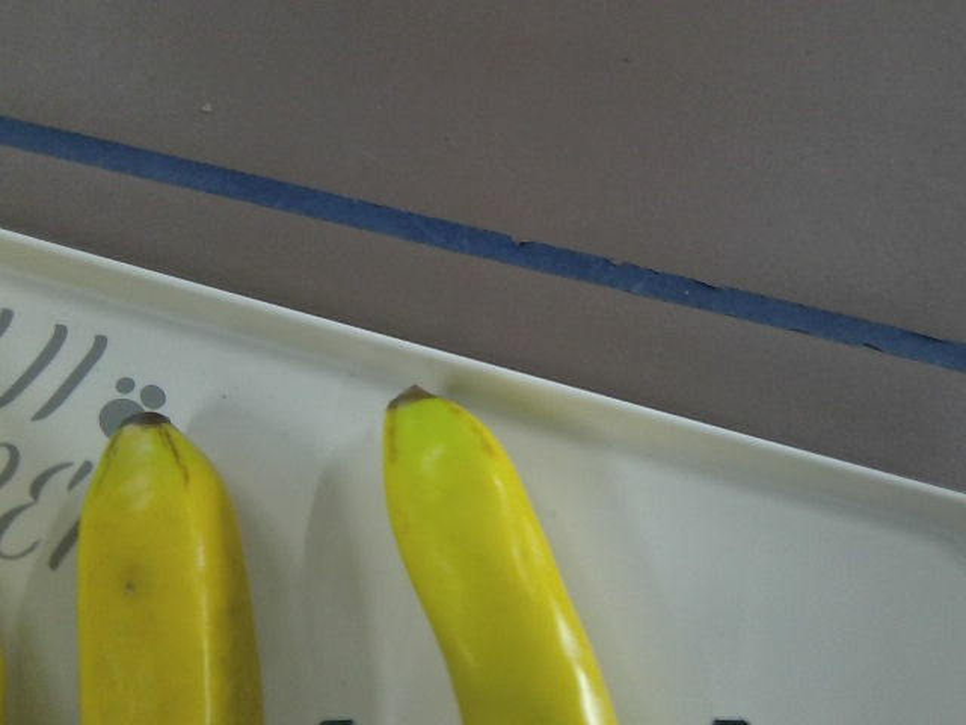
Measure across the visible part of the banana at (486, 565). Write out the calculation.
True span ≈ 3.3 cm
Edges: (417, 591), (546, 543)
Span in pixels = sqrt((546 - 417)^2 + (591 - 543)^2) = 138 px
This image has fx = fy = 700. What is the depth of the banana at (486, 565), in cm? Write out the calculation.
Depth = focal length * true span / span in pixels = 700 * 3.3 / 138 = 16.7 cm
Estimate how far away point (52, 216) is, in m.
0.214
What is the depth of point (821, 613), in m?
0.199
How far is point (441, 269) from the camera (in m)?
0.220
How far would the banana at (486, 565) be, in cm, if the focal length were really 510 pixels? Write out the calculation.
Depth = focal length * true span / span in pixels = 510 * 3.3 / 138 = 12.2 cm
